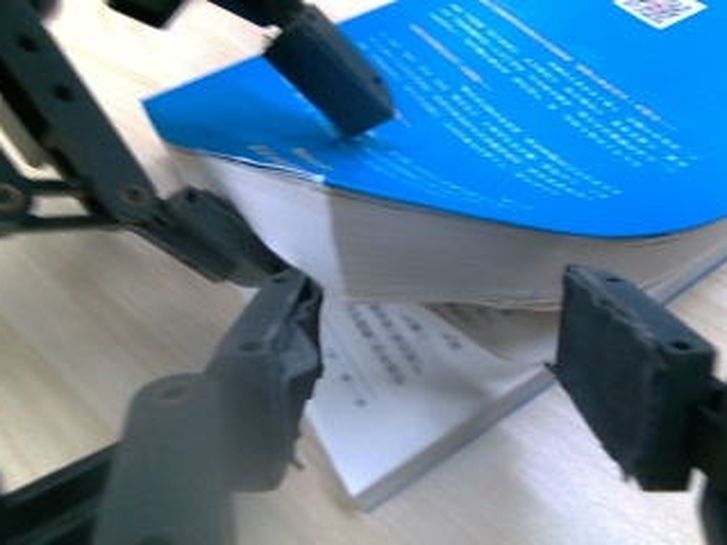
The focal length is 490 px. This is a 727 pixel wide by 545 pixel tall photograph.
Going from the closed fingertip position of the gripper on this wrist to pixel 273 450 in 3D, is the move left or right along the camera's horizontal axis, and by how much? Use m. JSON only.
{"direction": "left", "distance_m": 0.029}

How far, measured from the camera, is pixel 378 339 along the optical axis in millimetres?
161

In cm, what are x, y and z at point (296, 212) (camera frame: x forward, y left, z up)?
(13.8, 1.8, 1.7)

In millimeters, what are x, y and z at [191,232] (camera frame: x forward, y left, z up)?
(136, 46, 11)

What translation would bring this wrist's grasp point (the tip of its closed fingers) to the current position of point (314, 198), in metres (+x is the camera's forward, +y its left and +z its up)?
(0.022, 0.029, 0.028)

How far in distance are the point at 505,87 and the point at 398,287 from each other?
9.9 centimetres

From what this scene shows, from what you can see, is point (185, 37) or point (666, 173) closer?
point (666, 173)

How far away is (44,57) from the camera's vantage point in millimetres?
105

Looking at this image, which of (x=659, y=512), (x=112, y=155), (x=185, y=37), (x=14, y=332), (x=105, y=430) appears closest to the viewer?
(x=112, y=155)

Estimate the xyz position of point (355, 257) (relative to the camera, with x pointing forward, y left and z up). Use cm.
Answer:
(12.8, 0.2, 0.4)

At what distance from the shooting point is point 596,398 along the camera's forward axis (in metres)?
0.085

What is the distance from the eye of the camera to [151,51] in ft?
0.885

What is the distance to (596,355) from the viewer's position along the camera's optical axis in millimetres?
85

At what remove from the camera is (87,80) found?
260mm

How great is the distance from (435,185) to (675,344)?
8.5 cm

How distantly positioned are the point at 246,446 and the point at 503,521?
0.094m

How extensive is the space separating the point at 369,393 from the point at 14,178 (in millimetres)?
103

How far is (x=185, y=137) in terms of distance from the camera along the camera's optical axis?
177mm

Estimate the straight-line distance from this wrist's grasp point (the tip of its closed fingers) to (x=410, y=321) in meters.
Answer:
0.051

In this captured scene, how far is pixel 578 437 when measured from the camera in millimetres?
143

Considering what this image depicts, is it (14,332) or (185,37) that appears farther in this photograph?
(185,37)

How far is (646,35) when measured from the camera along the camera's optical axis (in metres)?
0.189

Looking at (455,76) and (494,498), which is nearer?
(494,498)

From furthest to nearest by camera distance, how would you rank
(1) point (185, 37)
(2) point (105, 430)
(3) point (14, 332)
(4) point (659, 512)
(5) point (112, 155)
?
(1) point (185, 37) > (3) point (14, 332) > (2) point (105, 430) > (4) point (659, 512) > (5) point (112, 155)

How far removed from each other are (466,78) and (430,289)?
0.100 m

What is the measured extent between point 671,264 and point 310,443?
0.116m

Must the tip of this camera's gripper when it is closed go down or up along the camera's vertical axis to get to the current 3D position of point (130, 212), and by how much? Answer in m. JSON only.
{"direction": "up", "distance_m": 0.022}
